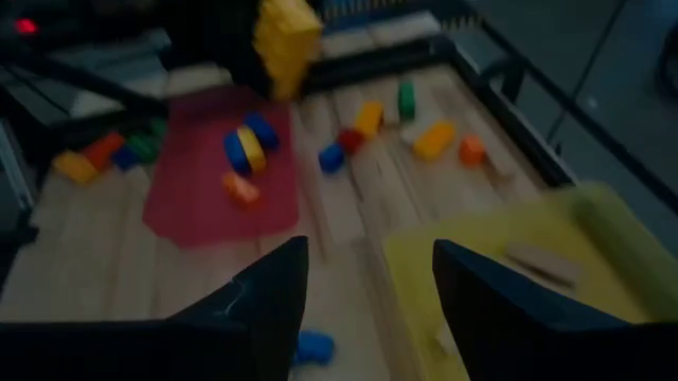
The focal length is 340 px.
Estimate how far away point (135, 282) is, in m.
0.427
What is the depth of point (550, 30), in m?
2.173
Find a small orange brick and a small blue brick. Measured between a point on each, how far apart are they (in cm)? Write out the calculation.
Small orange brick: pixel (471, 148), depth ~ 46.7 cm
Small blue brick: pixel (331, 158), depth ~ 48.1 cm
Gap across the image ~ 19.3 cm
Depth gap = 48.1 - 46.7 = 1.4 cm
Distance = sqrt(gap across the image**2 + depth gap**2) = sqrt(19.3**2 + 1.4**2) = 19.4 cm
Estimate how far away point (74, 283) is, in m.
0.434
